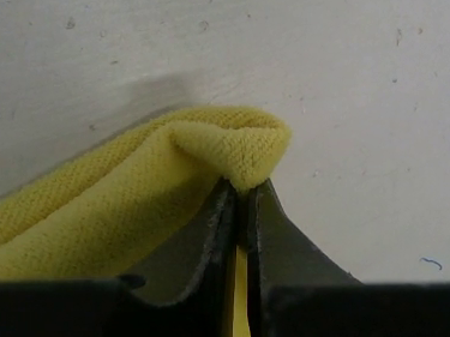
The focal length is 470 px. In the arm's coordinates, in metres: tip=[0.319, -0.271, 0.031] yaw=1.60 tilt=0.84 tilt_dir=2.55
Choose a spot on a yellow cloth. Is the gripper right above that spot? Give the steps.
Yellow cloth: pixel (103, 209)
Going straight down, the gripper lands at: (214, 162)
Error right in the picture: about -0.043 m
Error up in the picture: about -0.001 m
Picture right, in the arm's axes = (cos(yaw), sin(yaw)) = (cos(1.60), sin(1.60)) = (-0.029, 1.000)
Picture up, in the arm's axes = (-sin(yaw), cos(yaw)) = (-1.000, -0.029)
Move = error right * picture right + error up * picture up = -0.043 * (-0.029, 1.000) + (-0.001) * (-1.000, -0.029) = (0.002, -0.043) m
New position = tip + move = (0.319, -0.271) + (0.002, -0.043) = (0.321, -0.314) m
Distance to move = sqrt(0.002^2 + (-0.043)^2) = 0.043 m
Lined up (within 0.02 m)? 0.043 >= 0.02, so no
